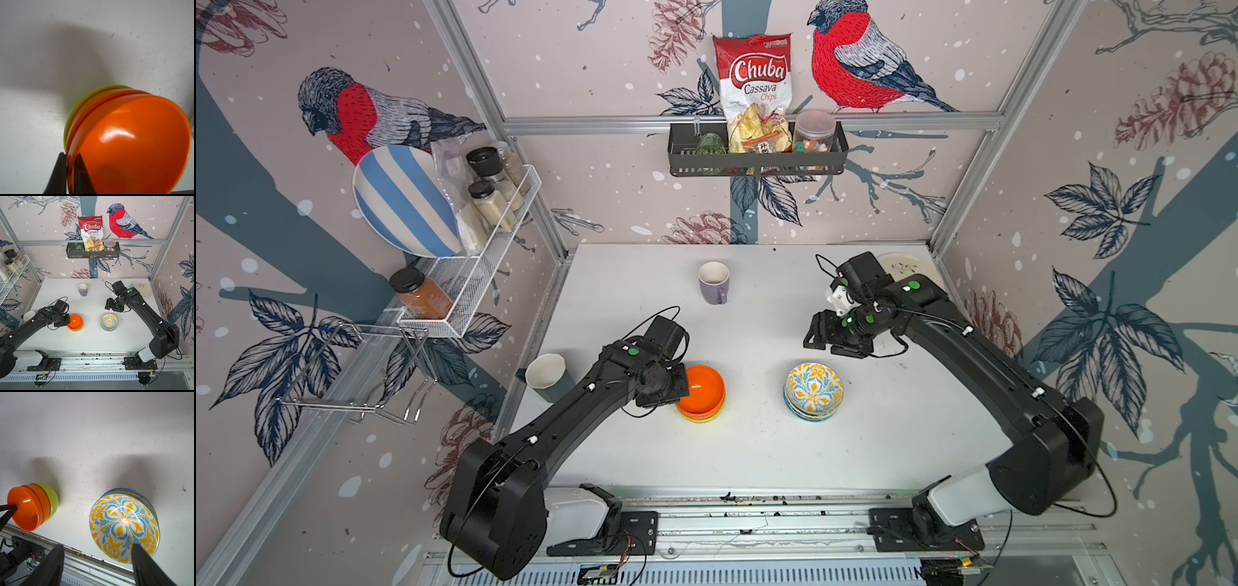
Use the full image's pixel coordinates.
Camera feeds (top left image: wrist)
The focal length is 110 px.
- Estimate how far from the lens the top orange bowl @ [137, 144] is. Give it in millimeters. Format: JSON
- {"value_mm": 143}
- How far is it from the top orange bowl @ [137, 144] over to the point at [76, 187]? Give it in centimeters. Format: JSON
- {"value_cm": 9.7}
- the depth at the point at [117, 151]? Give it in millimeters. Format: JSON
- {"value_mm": 144}
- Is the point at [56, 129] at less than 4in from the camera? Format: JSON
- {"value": false}
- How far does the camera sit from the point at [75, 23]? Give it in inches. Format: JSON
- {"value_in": 5.7}
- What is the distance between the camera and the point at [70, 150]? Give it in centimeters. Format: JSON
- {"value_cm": 8.1}
